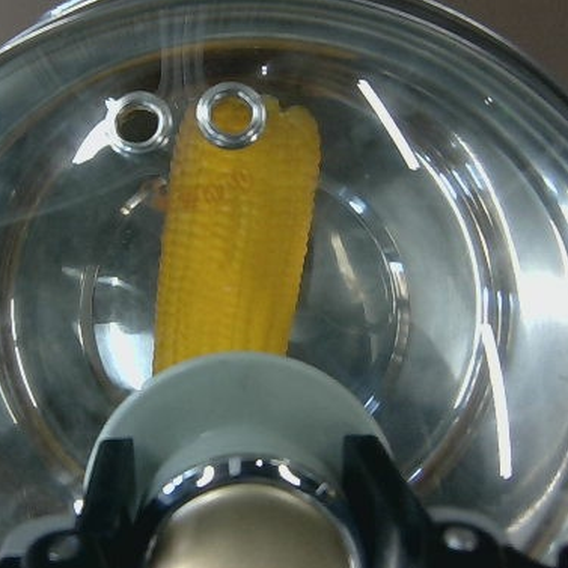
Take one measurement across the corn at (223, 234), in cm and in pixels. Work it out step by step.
True span ~ 4.8 cm
Endpoints: (165, 228), (306, 244)
Span in pixels = sqrt((306 - 165)**2 + (244 - 228)**2) = 142 px
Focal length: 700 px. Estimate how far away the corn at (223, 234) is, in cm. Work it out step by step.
Distance = focal length * true span / span in pixels = 700 * 4.8 / 142 = 23.7 cm
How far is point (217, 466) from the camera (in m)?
0.139
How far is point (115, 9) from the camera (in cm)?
19.3
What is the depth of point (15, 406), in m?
0.260
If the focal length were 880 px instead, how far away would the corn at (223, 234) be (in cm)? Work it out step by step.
Distance = focal length * true span / span in pixels = 880 * 4.8 / 142 = 29.7 cm
